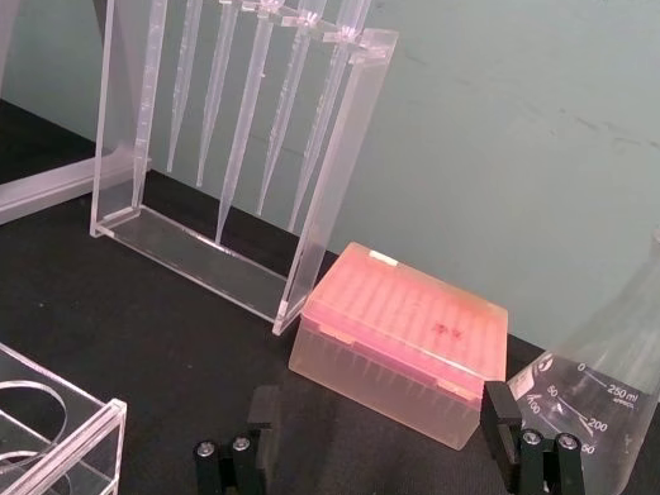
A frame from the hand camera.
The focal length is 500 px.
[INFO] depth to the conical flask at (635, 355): 9.5 inches
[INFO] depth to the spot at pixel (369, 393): 11.6 inches
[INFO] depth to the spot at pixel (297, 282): 12.6 inches
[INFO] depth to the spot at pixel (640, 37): 21.1 inches
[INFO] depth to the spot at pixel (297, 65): 10.8 inches
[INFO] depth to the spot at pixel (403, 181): 28.1 inches
